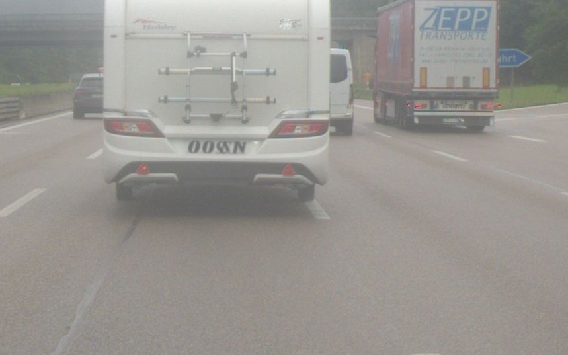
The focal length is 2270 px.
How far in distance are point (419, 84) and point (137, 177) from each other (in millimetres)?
46702

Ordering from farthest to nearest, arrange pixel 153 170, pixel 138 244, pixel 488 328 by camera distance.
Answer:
pixel 153 170, pixel 138 244, pixel 488 328

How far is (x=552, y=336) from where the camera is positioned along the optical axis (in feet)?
44.0

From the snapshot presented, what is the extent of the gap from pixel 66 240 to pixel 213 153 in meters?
2.80

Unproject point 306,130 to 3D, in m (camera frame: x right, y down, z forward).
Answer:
(0.23, -0.47, 23.05)

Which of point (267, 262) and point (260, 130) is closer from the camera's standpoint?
point (267, 262)

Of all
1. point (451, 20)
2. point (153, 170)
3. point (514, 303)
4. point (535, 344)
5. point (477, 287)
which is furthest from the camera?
point (451, 20)

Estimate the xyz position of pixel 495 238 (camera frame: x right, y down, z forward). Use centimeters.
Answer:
(199, 57, 2143)

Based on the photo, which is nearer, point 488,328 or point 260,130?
point 488,328

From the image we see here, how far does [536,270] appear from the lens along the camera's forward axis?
17.9m

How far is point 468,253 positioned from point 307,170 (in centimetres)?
363

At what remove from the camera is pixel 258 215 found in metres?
24.5

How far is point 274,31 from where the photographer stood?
23098 millimetres

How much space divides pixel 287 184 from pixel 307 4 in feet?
11.5

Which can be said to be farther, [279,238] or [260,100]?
[260,100]

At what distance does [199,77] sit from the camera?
2307 cm

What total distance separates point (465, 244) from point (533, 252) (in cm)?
97

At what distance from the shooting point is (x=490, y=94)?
6500cm

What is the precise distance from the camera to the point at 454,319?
47.1ft

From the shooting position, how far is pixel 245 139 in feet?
75.6

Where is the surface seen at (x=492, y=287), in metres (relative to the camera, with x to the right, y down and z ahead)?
(1.53, 0.80, 16.68)

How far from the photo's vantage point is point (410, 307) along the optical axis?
49.0 ft

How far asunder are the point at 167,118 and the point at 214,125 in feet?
1.59
